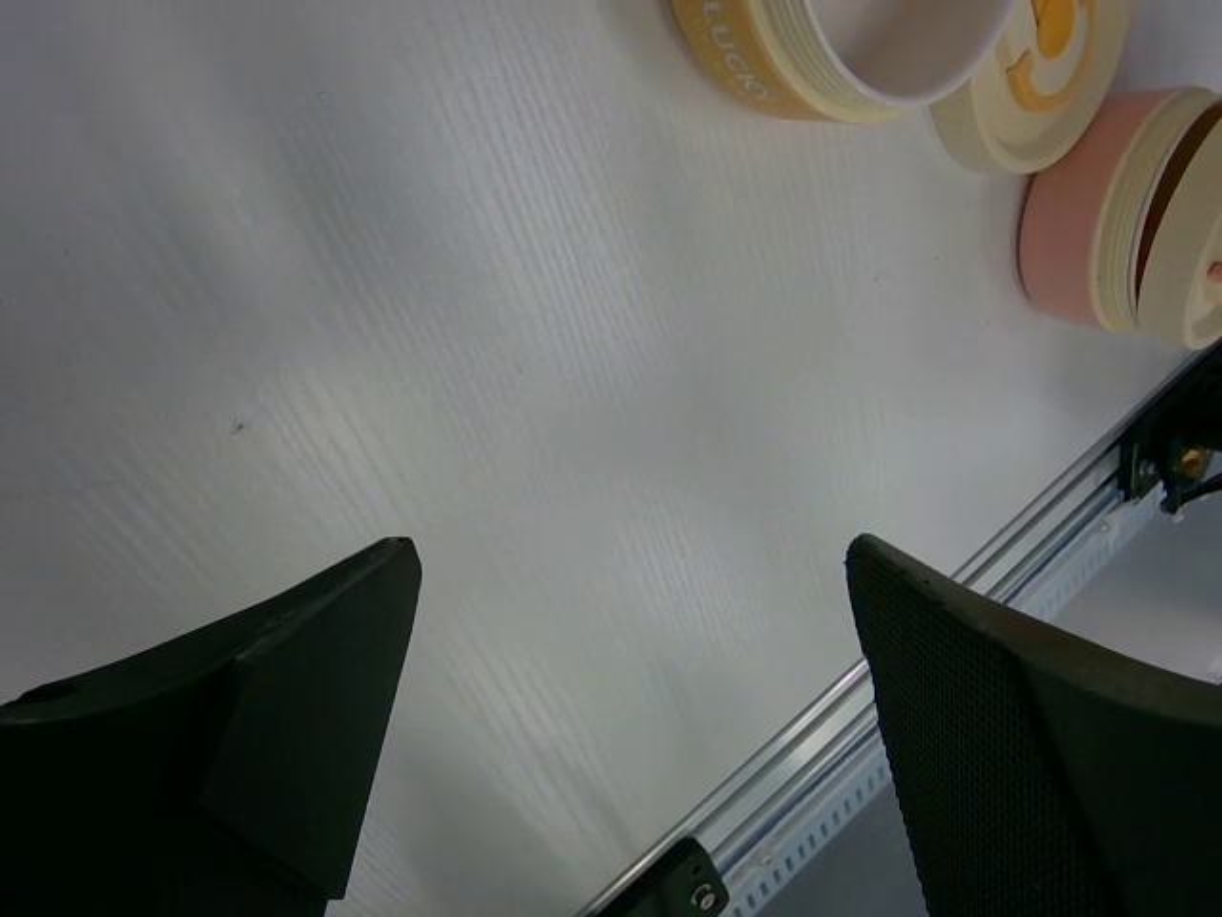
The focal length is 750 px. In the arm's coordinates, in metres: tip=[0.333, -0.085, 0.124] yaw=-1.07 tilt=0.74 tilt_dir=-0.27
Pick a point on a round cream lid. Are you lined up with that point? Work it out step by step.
Round cream lid: at (1028, 104)
Going straight down, the gripper lands at: (438, 415)
Offset right in the picture ~ 0.274 m
Offset up in the picture ~ 0.100 m
Picture right, in the arm's axes = (cos(yaw), sin(yaw)) = (cos(-1.07), sin(-1.07)) = (0.480, -0.877)
Picture up, in the arm's axes = (-sin(yaw), cos(yaw)) = (0.877, 0.480)
Move = offset right * picture right + offset up * picture up = 0.274 * (0.480, -0.877) + 0.100 * (0.877, 0.480) = (0.219, -0.192) m
Goal = tip + move = (0.333, -0.085) + (0.219, -0.192) = (0.552, -0.277) m
Distance to move = sqrt(0.219**2 + (-0.192)**2) = 0.291 m
Lined up (within 0.02 m)? 0.291 >= 0.02, so no
